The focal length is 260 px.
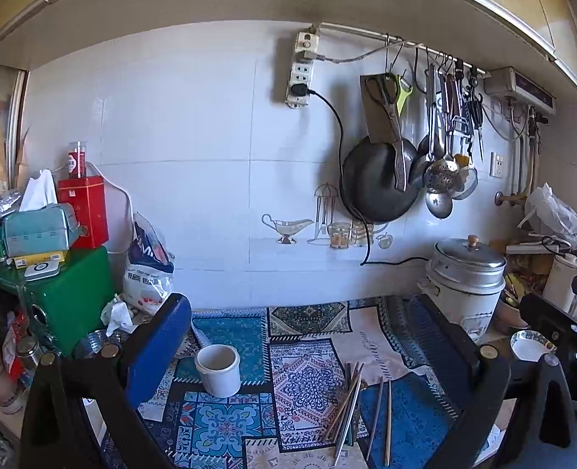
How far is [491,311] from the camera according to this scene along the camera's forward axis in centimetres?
53.6

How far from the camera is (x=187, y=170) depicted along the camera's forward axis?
1.994ft

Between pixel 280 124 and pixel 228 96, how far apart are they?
0.150m

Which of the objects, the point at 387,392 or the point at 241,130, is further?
the point at 241,130

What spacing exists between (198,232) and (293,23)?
24.09 inches

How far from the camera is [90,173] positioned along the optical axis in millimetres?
564

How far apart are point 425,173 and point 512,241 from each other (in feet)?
2.007

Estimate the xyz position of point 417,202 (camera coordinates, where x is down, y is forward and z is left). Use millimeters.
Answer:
(-91, 690, -375)

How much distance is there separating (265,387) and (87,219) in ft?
1.971

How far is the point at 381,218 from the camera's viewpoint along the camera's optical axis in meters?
0.636

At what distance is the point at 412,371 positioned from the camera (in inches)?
20.95

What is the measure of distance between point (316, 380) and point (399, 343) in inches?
10.75

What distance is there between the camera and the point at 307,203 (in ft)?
2.173

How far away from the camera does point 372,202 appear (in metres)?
0.605

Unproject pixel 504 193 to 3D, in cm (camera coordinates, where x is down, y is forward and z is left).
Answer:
(-14.5, 71.7, -80.6)

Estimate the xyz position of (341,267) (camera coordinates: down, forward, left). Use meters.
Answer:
(0.096, 0.726, -0.151)

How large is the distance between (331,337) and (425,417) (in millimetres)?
353

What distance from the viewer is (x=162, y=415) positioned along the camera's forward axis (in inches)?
15.20

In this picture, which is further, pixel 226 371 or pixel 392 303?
pixel 392 303

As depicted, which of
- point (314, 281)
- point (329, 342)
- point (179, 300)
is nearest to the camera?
point (179, 300)

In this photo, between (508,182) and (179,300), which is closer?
(179,300)

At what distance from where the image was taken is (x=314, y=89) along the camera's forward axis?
1.882ft

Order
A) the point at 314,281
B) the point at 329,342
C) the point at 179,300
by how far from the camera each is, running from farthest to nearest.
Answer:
the point at 314,281
the point at 329,342
the point at 179,300
